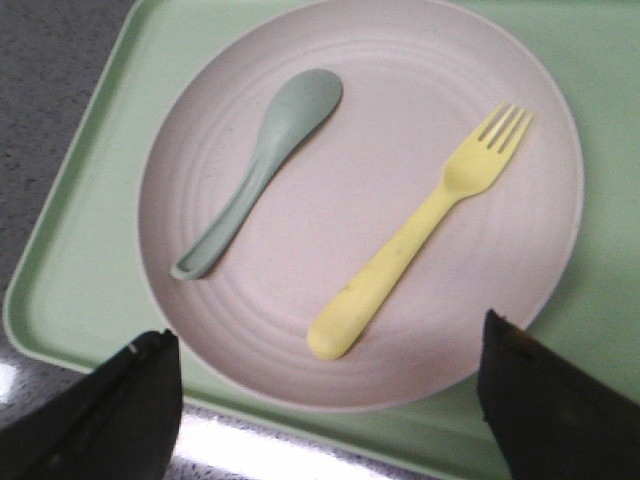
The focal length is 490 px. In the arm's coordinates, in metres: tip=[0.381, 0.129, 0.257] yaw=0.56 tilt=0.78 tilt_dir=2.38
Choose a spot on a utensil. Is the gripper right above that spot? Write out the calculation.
Utensil: pixel (307, 99)
Where the gripper would land: (390, 394)
Gap right in the image ≈ -0.035 m
Gap up in the image ≈ 0.161 m
Image right, in the arm's axes = (cos(yaw), sin(yaw)) = (cos(0.56), sin(0.56)) = (0.847, 0.531)
Image up, in the arm's axes = (-sin(yaw), cos(yaw)) = (-0.531, 0.847)
Move = gap right × image right + gap up × image up = -0.035 × (0.847, 0.531) + 0.161 × (-0.531, 0.847) = (-0.115, 0.118) m
Goal = tip + move = (0.381, 0.129) + (-0.115, 0.118) = (0.266, 0.247) m
Length of the move = √((-0.115)² + 0.118²) = 0.165 m
Lined up (within 0.02 m)? 0.165 ≥ 0.02, so no
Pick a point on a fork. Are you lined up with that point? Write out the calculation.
Fork: pixel (483, 155)
Where the gripper would land: (390, 394)
Gap right in the image ≈ 0.056 m
Gap up in the image ≈ 0.117 m
Image right, in the arm's axes = (cos(yaw), sin(yaw)) = (cos(0.56), sin(0.56)) = (0.847, 0.531)
Image up, in the arm's axes = (-sin(yaw), cos(yaw)) = (-0.531, 0.847)
Move = gap right × image right + gap up × image up = 0.056 × (0.847, 0.531) + 0.117 × (-0.531, 0.847) = (-0.015, 0.129) m
Goal = tip + move = (0.381, 0.129) + (-0.015, 0.129) = (0.366, 0.258) m
Length of the move = √((-0.015)² + 0.129²) = 0.130 m
Lined up (within 0.02 m)? 0.130 ≥ 0.02, so no
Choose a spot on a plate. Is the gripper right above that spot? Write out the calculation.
Plate: pixel (425, 67)
Where the gripper would land: (390, 394)
Gap right in the image ≈ 0.031 m
Gap up in the image ≈ 0.176 m
Image right, in the arm's axes = (cos(yaw), sin(yaw)) = (cos(0.56), sin(0.56)) = (0.847, 0.531)
Image up, in the arm's axes = (-sin(yaw), cos(yaw)) = (-0.531, 0.847)
Move = gap right × image right + gap up × image up = 0.031 × (0.847, 0.531) + 0.176 × (-0.531, 0.847) = (-0.067, 0.166) m
Goal = tip + move = (0.381, 0.129) + (-0.067, 0.166) = (0.314, 0.295) m
Length of the move = √((-0.067)² + 0.166²) = 0.179 m
Lined up (within 0.02 m)? 0.179 ≥ 0.02, so no
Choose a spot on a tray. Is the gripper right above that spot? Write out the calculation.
Tray: pixel (78, 302)
Where the gripper would land: (390, 394)
Gap right in the image ≈ -0.182 m
Gap up in the image ≈ 0.060 m
Image right, in the arm's axes = (cos(yaw), sin(yaw)) = (cos(0.56), sin(0.56)) = (0.847, 0.531)
Image up, in the arm's axes = (-sin(yaw), cos(yaw)) = (-0.531, 0.847)
Move = gap right × image right + gap up × image up = -0.182 × (0.847, 0.531) + 0.060 × (-0.531, 0.847) = (-0.186, -0.046) m
Goal = tip + move = (0.381, 0.129) + (-0.186, -0.046) = (0.195, 0.083) m
Length of the move = √((-0.186)² + (-0.046)²) = 0.192 m
Lined up (within 0.02 m)? 0.192 ≥ 0.02, so no
